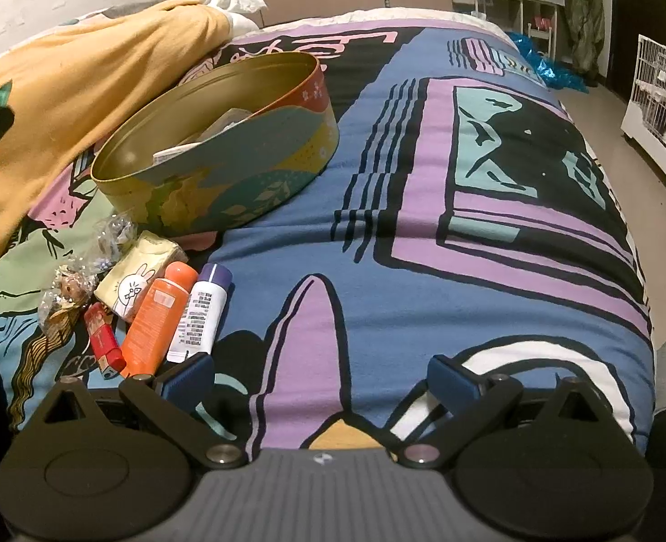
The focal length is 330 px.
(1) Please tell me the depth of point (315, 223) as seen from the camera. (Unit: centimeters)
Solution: It's about 25.8 cm away.
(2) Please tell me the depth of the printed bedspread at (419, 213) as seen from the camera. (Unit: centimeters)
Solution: It's about 24.2 cm away.
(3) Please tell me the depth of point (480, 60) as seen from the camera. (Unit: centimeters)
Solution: It's about 44.1 cm away.
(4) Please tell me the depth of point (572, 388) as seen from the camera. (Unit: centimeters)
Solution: It's about 6.9 cm away.
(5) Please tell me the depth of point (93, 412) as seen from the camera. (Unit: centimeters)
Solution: It's about 5.9 cm away.
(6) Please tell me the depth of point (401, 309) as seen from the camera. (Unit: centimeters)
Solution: It's about 20.0 cm away.
